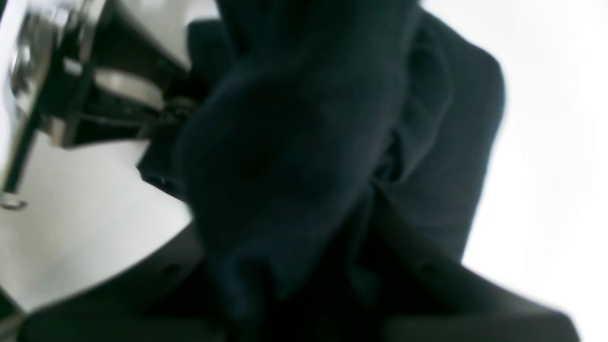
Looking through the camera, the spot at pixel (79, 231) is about twenty-five centimetres away.
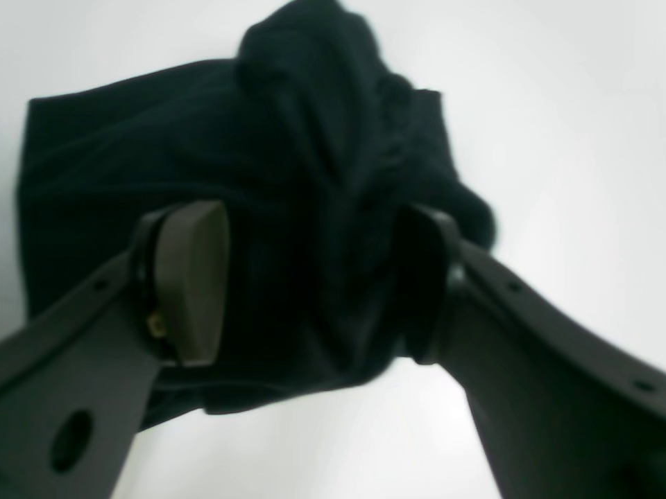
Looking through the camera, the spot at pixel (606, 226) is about twenty-nine centimetres away.
